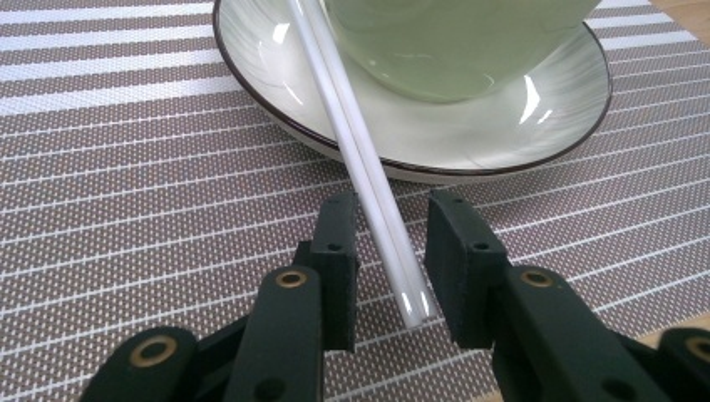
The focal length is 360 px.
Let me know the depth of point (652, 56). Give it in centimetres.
23.3 cm.
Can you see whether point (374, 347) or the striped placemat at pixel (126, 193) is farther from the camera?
The striped placemat at pixel (126, 193).
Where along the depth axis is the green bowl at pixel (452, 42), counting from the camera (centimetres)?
12.2 cm.
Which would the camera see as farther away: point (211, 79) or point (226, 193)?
Point (211, 79).
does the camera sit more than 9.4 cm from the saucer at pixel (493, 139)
Yes.
